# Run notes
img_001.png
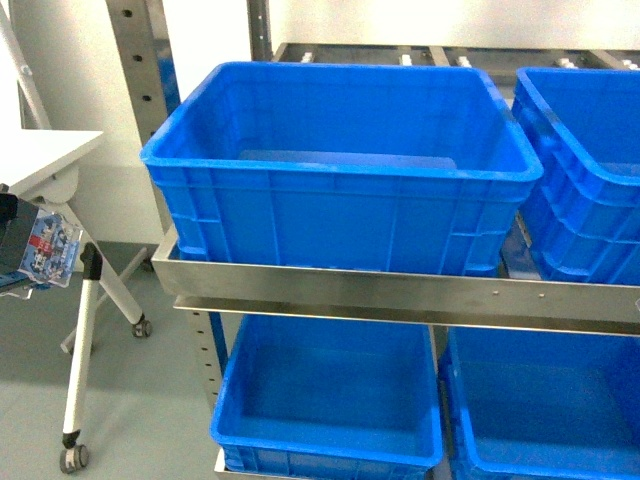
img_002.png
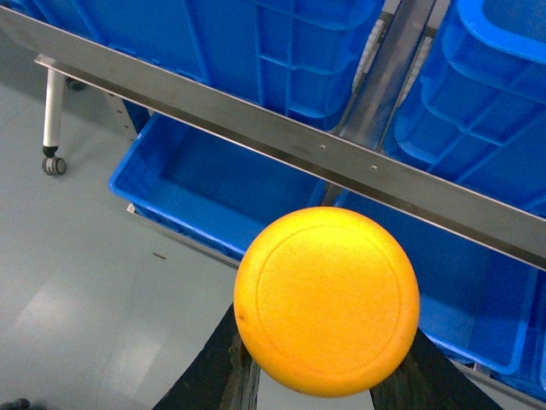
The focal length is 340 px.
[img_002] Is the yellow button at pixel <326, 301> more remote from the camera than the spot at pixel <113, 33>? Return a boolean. False
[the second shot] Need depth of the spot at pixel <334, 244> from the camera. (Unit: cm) 7.1 cm
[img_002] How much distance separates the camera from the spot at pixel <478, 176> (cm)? 30.5 cm
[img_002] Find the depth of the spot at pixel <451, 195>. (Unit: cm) 33.3 cm
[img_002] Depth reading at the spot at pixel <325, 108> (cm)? 32.1 cm
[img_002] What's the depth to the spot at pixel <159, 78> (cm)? 37.0 cm
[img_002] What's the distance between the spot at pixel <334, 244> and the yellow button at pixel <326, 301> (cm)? 1.2 cm
